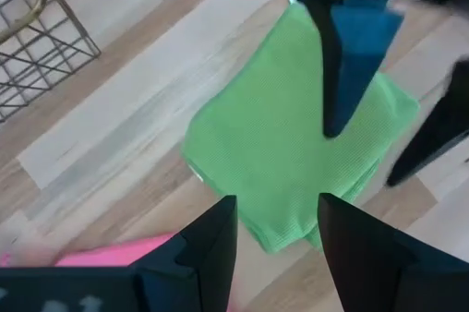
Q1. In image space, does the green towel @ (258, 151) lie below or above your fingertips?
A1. Above.

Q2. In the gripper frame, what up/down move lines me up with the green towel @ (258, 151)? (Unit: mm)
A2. Down by 42 millimetres.

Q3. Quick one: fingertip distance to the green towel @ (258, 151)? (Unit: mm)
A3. 186 millimetres.

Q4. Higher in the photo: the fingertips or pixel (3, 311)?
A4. The fingertips.

